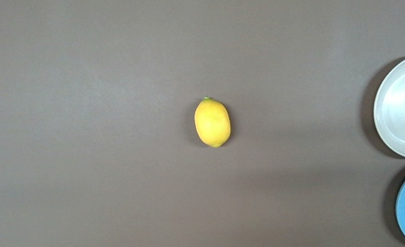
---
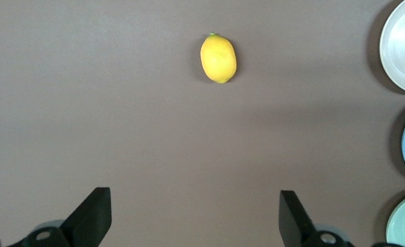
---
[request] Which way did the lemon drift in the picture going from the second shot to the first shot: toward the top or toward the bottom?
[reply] Toward the bottom.
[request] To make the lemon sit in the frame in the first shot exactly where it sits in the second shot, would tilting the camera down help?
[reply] Yes.
